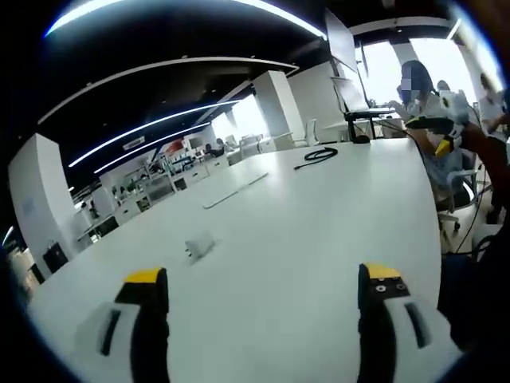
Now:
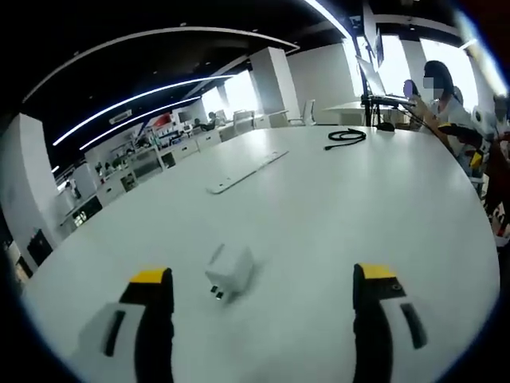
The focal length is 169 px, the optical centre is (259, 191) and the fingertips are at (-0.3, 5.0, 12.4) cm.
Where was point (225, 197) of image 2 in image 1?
[215, 211]
